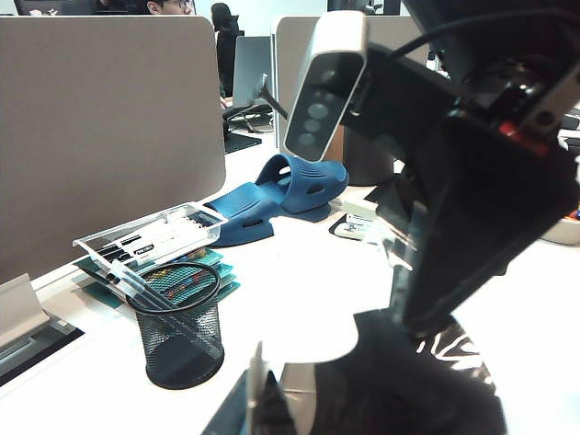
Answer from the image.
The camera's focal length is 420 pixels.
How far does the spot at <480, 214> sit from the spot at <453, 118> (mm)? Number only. 39
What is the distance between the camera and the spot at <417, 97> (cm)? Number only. 18.6
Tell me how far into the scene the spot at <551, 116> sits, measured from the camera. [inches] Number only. 6.2
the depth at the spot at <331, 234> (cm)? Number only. 71.7
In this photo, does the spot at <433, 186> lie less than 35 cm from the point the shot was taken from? Yes.
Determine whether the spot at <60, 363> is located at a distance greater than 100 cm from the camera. No.
